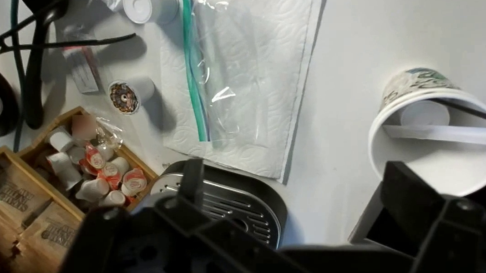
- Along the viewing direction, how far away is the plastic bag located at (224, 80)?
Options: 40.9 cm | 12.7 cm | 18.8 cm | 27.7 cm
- 40.9 cm
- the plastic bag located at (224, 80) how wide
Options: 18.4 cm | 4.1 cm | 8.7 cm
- 8.7 cm
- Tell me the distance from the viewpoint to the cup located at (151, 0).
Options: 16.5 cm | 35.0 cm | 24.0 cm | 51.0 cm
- 35.0 cm
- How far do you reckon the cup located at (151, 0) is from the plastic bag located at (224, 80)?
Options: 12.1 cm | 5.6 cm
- 12.1 cm
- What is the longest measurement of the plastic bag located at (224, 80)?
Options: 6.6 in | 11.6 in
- 6.6 in
